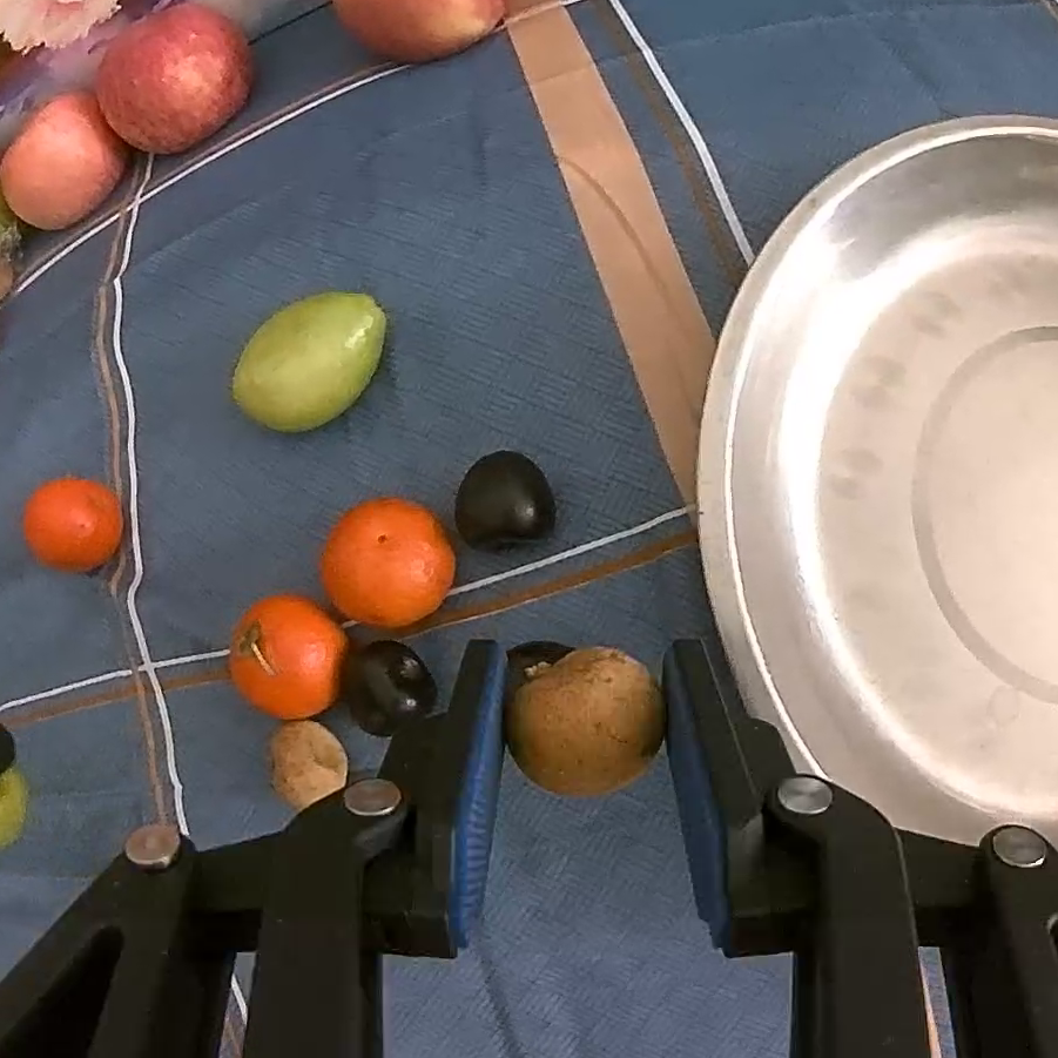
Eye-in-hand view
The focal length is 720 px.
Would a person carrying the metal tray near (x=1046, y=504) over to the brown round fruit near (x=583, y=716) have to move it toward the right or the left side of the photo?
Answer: Left.
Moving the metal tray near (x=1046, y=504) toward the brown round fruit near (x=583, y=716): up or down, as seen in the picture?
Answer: Down.
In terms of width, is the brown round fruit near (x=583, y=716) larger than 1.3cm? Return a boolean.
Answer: True
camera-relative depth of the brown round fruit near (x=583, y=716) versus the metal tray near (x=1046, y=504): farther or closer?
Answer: Closer.
